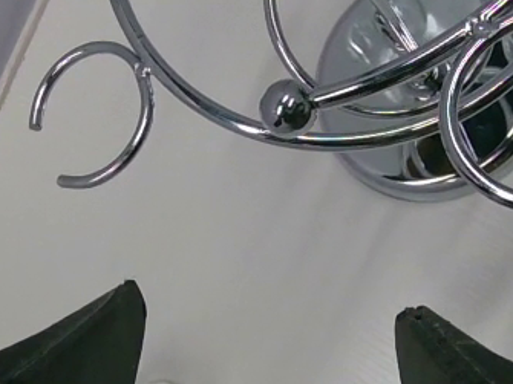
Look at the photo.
forward gap from the jaw tips along the gripper's axis to the hook at <94, 179> (cm): 5
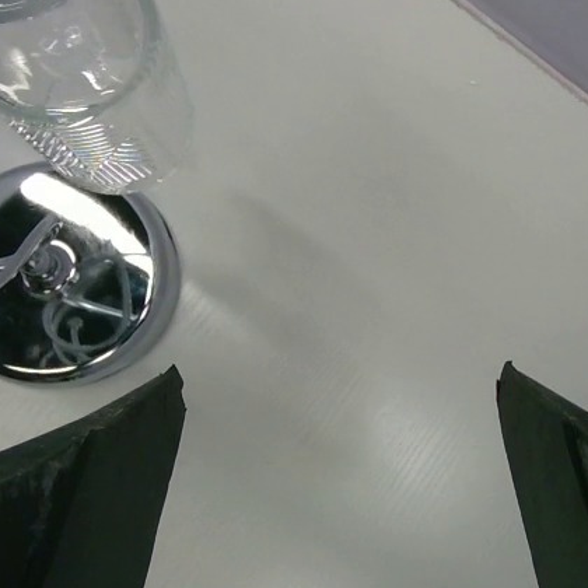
forward gap from the jaw tips along the gripper's axis to the grey round disc at <55, 325> (cm): 13
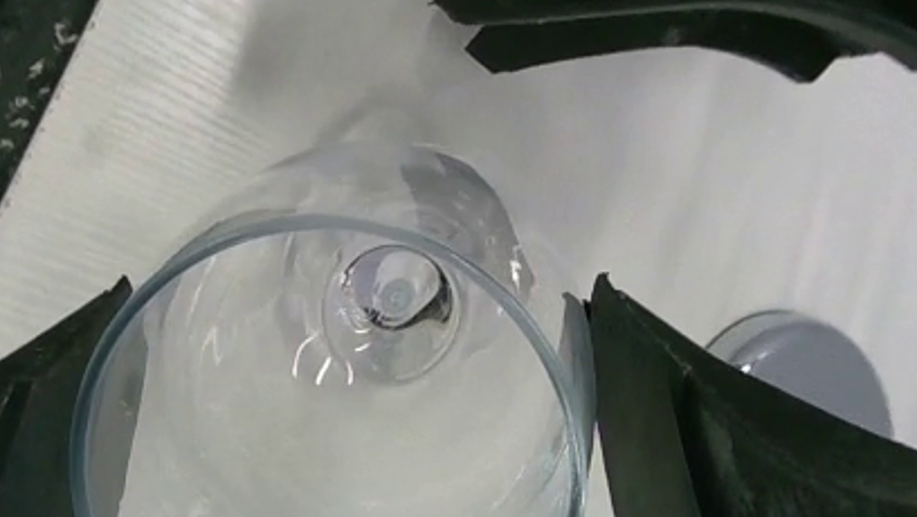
forward gap from the jaw tips along the gripper's axis to the grey round disc at <787, 349> (cm): 13
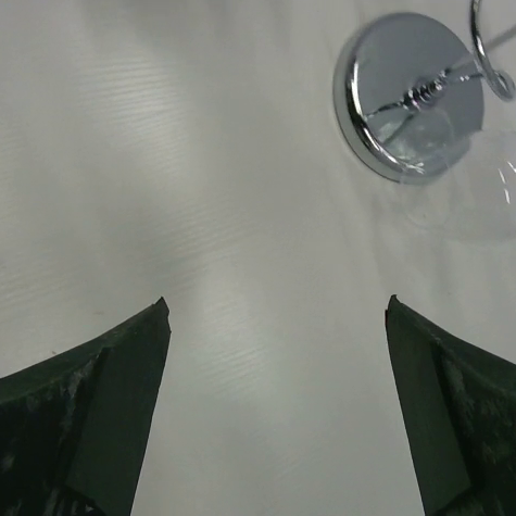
forward gap from the jaw tips along the gripper's axis to the grey round disc at <401, 49> (cm): 28
